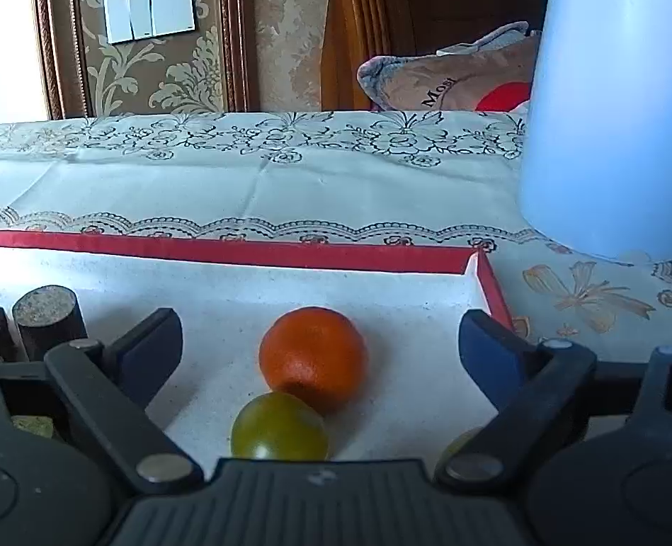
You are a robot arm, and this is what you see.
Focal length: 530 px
What's the range from the camera to the spot at pixel (525, 368)?
[1] 0.227 m
[2] 0.152 m
[3] 0.102 m
3
From the spot at pixel (411, 190), how far is the spot at pixel (207, 372)?
[1] 0.228 m
[2] 1.563 m
[3] 0.823 m
[4] 0.433 m
1
What's the straight distance from the spot at pixel (245, 420) over to the spot at pixel (181, 88)?
[1] 0.908 m
[2] 1.344 m
[3] 1.989 m
1
Give the depth of the spot at pixel (245, 420) relative to the camera.
[1] 0.645 m
[2] 0.179 m
[3] 0.340 m
[4] 1.224 m
2
The spot at pixel (411, 190) is how far from the camera?
[1] 0.398 m
[2] 0.765 m
1
What depth would a depth sensor at the camera report for the spot at pixel (181, 88)?
[1] 6.498 m
[2] 3.418 m
[3] 0.945 m
[4] 1.798 m
3
Does the spot at pixel (40, 377) appear closer to the camera than the spot at pixel (117, 216) in this picture?
[1] Yes
[2] No
1
depth of the spot at pixel (207, 372)
[1] 0.234 m
[2] 0.457 m
1
